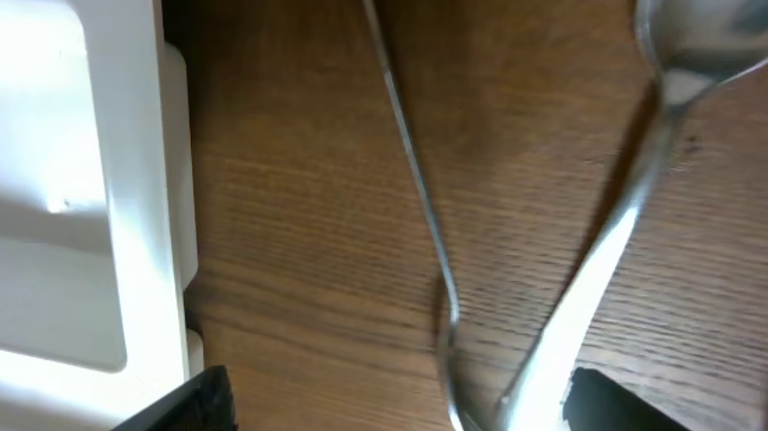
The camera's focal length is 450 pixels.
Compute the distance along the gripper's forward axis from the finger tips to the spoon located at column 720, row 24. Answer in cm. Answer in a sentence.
The approach depth from the fingertips to the spoon located at column 720, row 24 is about 5.5 cm.
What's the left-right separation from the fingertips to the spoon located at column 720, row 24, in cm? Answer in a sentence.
The lateral shift required before the jaws line up with the spoon located at column 720, row 24 is 8.2 cm right.
